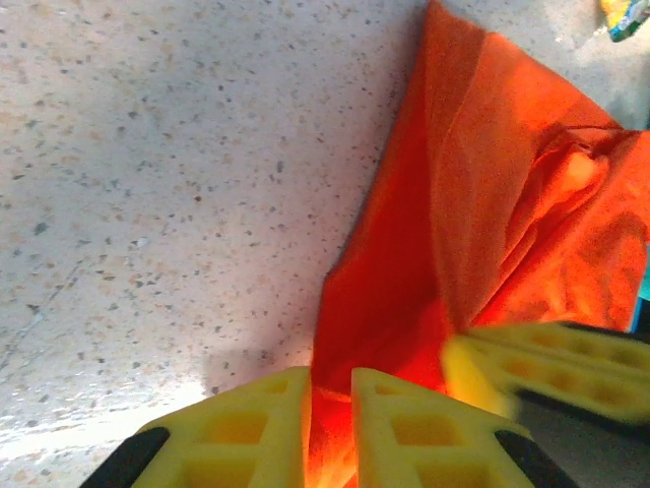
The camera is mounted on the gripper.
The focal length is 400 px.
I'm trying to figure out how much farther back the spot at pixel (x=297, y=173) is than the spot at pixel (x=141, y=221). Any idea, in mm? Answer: 41 millimetres
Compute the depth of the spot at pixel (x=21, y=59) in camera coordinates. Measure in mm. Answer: 119 millimetres
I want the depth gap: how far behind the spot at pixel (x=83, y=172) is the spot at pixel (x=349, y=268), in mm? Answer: 75 millimetres
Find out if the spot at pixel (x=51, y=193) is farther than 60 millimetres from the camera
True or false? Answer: true
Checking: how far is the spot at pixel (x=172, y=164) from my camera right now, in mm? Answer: 151 millimetres
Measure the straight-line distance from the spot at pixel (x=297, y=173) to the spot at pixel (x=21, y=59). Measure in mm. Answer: 107 millimetres
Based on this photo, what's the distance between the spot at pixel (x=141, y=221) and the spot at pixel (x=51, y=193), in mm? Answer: 29 millimetres
